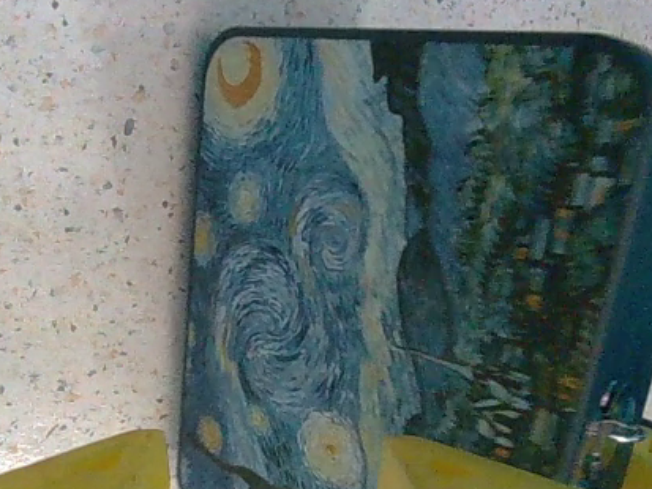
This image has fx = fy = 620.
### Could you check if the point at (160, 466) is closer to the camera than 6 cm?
No.

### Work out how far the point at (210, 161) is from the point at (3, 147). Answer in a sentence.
The distance separating the point at (210, 161) and the point at (3, 147) is roughly 6 cm.

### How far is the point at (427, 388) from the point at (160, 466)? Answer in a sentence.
Going straight from the point at (427, 388) to the point at (160, 466) covers 8 cm.

